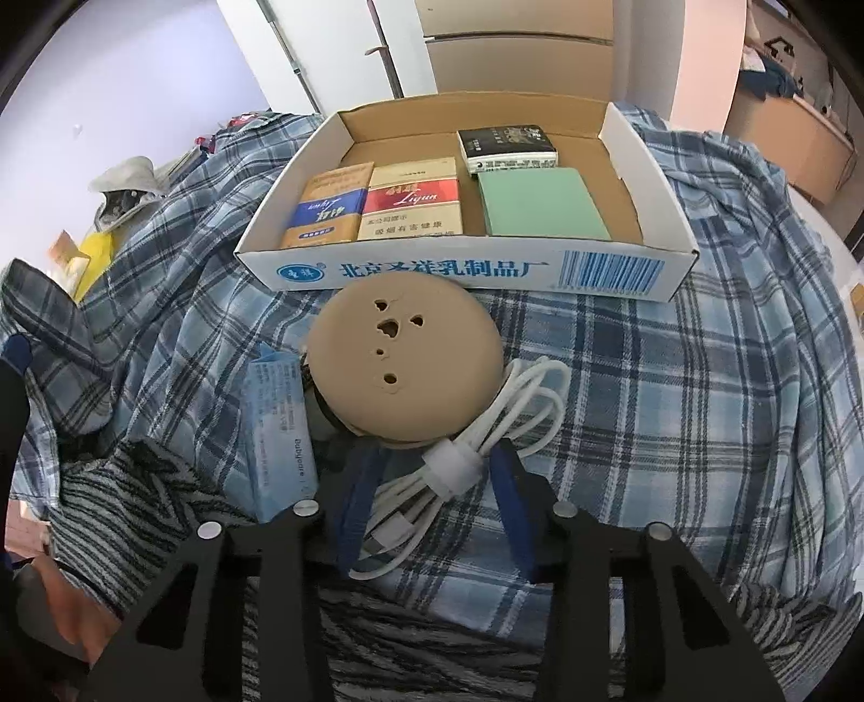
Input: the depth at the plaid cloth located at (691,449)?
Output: 11.4 cm
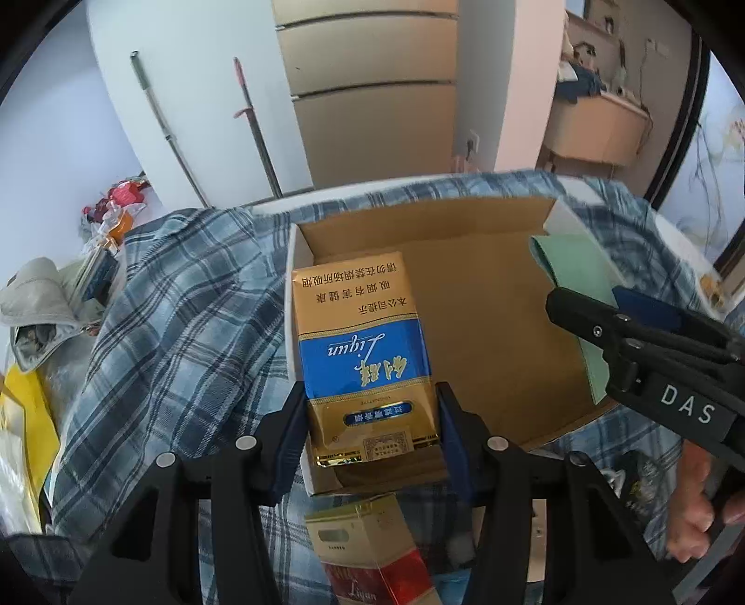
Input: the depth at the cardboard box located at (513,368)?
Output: 17.2 cm
